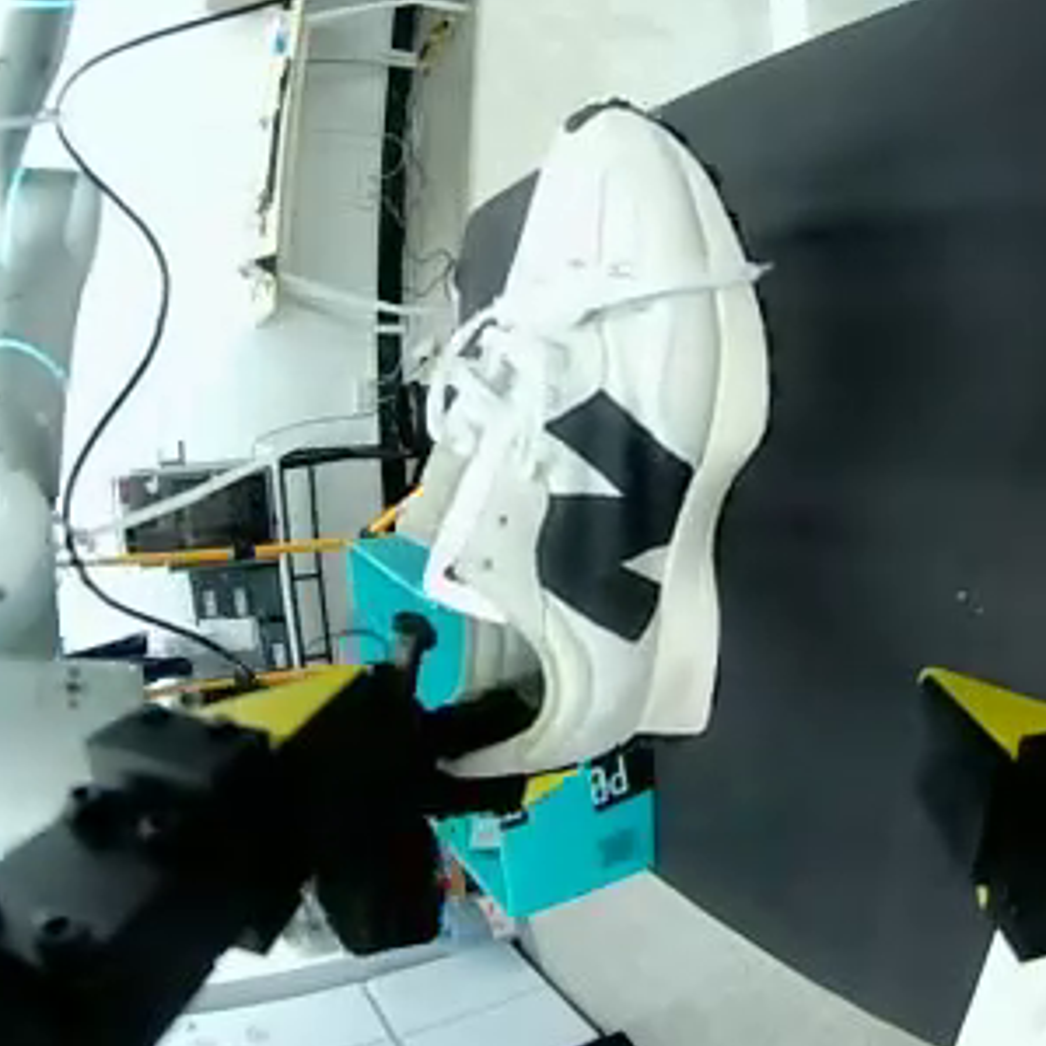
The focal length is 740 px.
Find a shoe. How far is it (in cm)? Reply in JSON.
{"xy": [599, 404], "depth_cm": 27.2}
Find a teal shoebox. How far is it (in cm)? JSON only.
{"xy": [585, 834], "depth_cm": 57.7}
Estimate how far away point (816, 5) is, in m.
1.337
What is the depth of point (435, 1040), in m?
2.157
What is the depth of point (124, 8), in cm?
241.9
